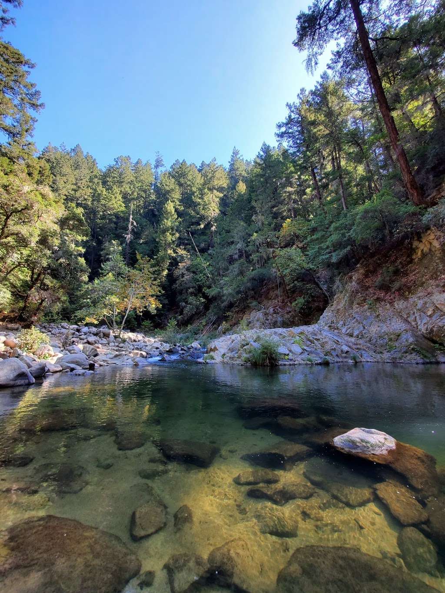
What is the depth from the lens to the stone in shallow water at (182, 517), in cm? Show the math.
Opposite edges: (183, 505), (183, 528)
Actual span parallel to the image plane: about 18.6 cm
Span in the image = 528 - 505 = 23 px
Focal length: about 250 px
Depth = focal length * actual span / span in the image = 250 * 18.6 / 23 = 202.2 cm
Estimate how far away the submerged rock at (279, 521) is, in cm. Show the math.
Opposite edges: (255, 517), (298, 525)
Actual span parallel to the image plane: about 34.7 cm
Span in the image = sqrt((298 - 255)^2 + (525 - 517)^2) = 44 px
Depth = focal length * actual span / span in the image = 250 * 34.7 / 44 = 197.2 cm
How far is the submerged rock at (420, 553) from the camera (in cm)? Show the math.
Opposite edges: (410, 526), (427, 573)
Actual span parallel to the image plane: about 33.0 cm
Span in the image = sqrt((427 - 410)^2 + (573 - 526)^2) = 50 px
Depth = focal length * actual span / span in the image = 250 * 33.0 / 50 = 165.0 cm
